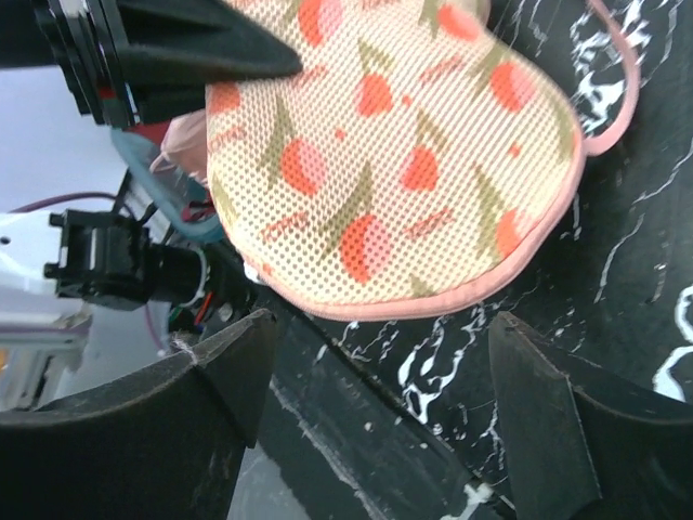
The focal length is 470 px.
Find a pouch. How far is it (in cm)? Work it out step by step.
Position in the image: (400, 152)
Opposite edges: (208, 160), (584, 160)
Size in pixels = 584 - 208 = 376 px
Actual size ≈ 16.5 cm
Depth = focal length × actual size / size in pixels = 470 × 16.5 / 376 = 20.6 cm
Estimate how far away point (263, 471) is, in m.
0.416
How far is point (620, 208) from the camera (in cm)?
26.5
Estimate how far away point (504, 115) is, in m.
0.209
